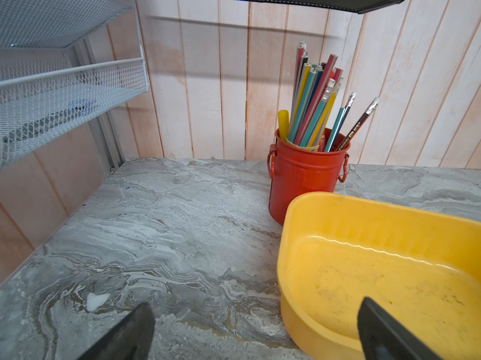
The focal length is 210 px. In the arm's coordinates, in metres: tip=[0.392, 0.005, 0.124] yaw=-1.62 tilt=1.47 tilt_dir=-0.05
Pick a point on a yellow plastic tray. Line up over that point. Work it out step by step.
Yellow plastic tray: at (462, 283)
Where the gripper would land: below the picture
Offset right in the picture: about 0.235 m
Offset up in the picture: about 0.089 m
Picture right, in the arm's axes = (cos(yaw), sin(yaw)) = (cos(-1.62), sin(-1.62)) = (-0.049, -0.999)
Picture up, in the arm's axes = (-sin(yaw), cos(yaw)) = (0.999, -0.049)
Move = offset right * picture right + offset up * picture up = 0.235 * (-0.049, -0.999) + 0.089 * (0.999, -0.049) = (0.077, -0.239) m
Target = tip + move = (0.392, 0.005) + (0.077, -0.239) = (0.469, -0.234) m
Distance to move = sqrt(0.077^2 + (-0.239)^2) = 0.251 m
Lined up to begin with (within 0.02 m)? 0.251 >= 0.02, so no
